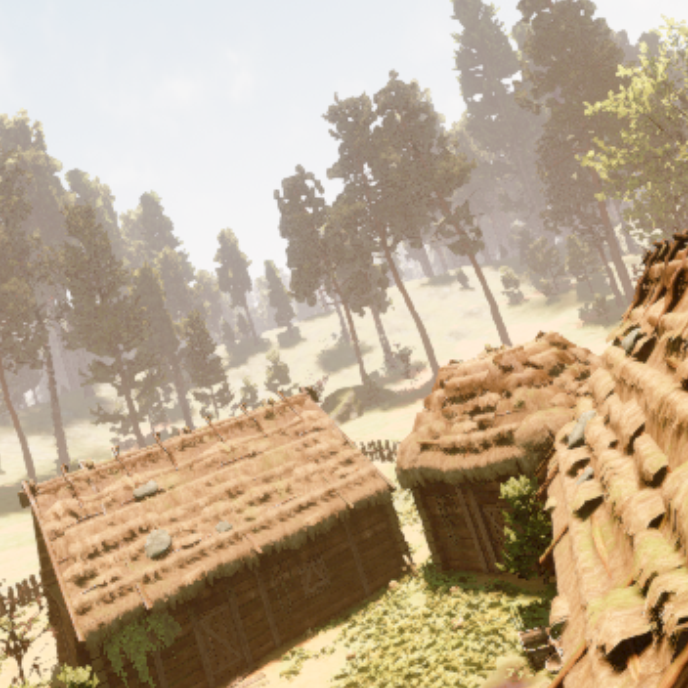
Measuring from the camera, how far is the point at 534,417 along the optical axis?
1879cm

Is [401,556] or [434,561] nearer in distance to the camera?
[434,561]

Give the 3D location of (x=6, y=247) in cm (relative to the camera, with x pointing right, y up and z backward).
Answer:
(-3882, 1129, -6872)

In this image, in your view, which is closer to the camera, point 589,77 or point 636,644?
point 636,644

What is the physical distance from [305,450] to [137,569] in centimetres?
815

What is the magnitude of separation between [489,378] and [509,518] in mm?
5107

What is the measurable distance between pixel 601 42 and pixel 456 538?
234 feet

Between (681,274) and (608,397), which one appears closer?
(681,274)

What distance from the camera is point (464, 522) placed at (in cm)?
2155

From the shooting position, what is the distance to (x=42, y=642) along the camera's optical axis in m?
29.7

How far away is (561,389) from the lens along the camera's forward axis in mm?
20050

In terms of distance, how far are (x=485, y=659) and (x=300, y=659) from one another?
23.5ft

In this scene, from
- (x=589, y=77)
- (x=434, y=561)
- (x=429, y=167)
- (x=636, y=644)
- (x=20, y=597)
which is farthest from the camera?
(x=429, y=167)

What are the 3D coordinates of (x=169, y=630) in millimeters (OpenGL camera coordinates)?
(-5772, -9171, -21137)

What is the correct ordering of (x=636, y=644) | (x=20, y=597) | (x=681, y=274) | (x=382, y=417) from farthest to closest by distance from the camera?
(x=382, y=417) > (x=20, y=597) > (x=681, y=274) > (x=636, y=644)

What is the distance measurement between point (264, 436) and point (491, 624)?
40.0 feet

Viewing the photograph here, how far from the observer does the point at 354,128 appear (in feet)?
244

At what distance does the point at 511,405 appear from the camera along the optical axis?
65.0ft

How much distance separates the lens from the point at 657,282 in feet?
48.3

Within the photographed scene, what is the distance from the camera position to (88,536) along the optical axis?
21931mm

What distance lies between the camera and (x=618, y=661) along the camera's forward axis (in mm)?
6784

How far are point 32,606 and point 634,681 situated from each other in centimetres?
3359

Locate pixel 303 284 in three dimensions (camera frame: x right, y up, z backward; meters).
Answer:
(-5.25, 7.87, -78.25)
